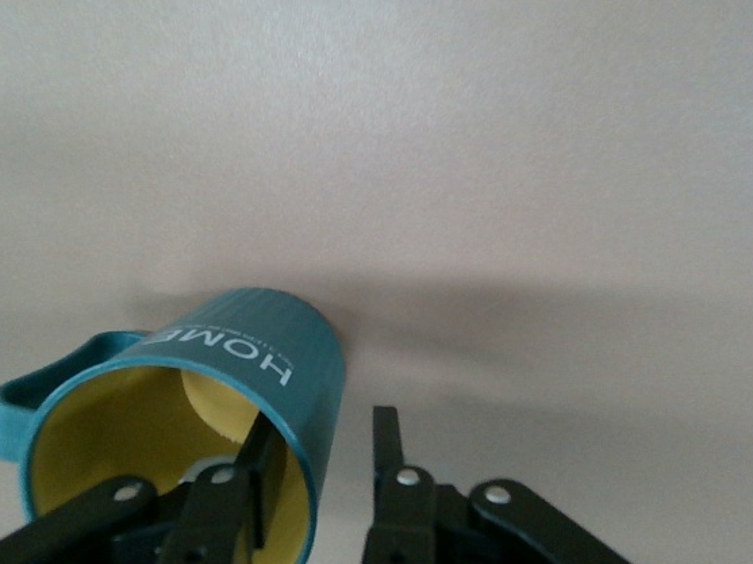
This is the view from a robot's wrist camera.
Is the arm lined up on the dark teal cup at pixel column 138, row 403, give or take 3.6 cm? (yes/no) no
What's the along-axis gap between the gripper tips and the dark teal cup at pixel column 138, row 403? roughly 3.8 cm
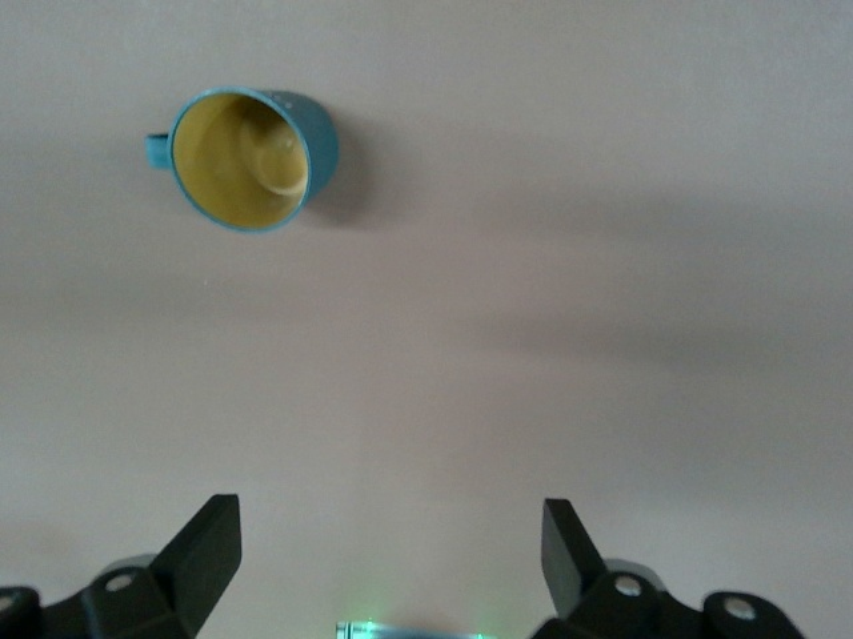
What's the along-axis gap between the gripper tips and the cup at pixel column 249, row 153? roughly 24.1 cm
